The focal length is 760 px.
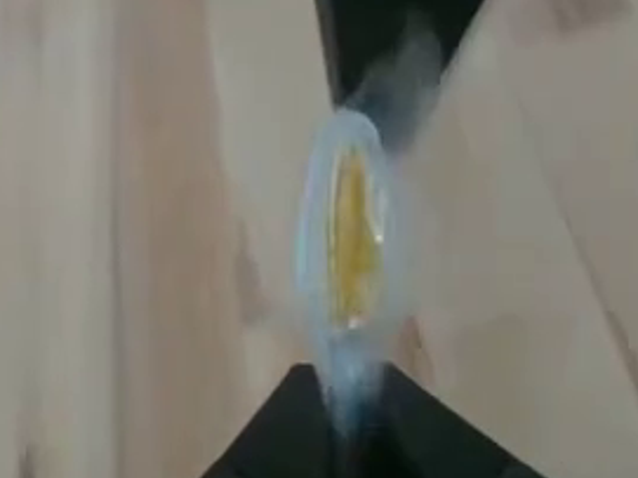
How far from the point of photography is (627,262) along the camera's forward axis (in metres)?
0.19

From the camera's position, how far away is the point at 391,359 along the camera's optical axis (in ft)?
0.61

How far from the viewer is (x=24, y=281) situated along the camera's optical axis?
0.22 meters

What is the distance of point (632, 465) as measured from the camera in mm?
163

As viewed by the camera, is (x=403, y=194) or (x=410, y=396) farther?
(x=403, y=194)

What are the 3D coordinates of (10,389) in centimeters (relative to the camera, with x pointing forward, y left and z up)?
(19.7, 8.2, -4.0)

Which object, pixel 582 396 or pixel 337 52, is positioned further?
pixel 582 396

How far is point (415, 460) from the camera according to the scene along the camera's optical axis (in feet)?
0.24

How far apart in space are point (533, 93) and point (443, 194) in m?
0.04

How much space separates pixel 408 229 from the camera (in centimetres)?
20.5

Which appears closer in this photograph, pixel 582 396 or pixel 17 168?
pixel 582 396

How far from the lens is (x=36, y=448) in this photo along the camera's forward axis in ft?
0.61

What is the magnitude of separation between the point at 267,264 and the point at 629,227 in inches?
3.66

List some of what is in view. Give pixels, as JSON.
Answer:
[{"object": "wrapped toothbrush", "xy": [347, 246]}]

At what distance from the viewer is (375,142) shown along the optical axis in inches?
4.33

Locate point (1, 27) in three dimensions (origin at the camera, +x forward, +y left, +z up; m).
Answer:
(0.286, 0.122, 0.081)

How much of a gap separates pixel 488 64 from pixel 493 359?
0.10m

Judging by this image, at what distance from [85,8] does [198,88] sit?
0.233ft
